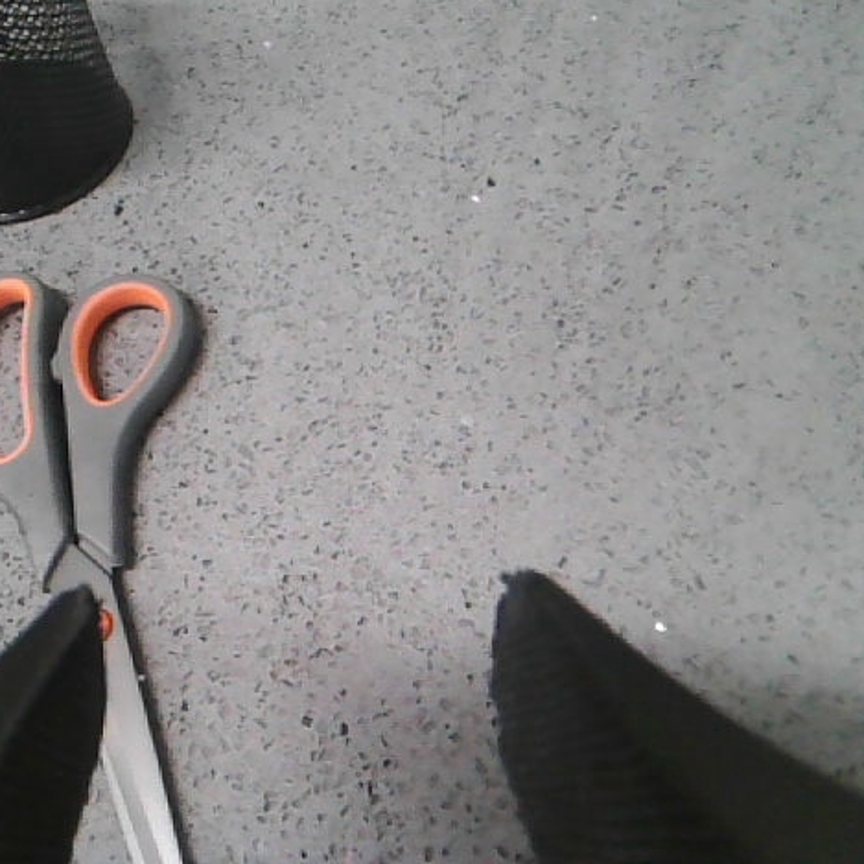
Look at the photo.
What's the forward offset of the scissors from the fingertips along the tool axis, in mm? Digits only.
131
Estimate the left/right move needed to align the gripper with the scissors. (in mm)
left: 65
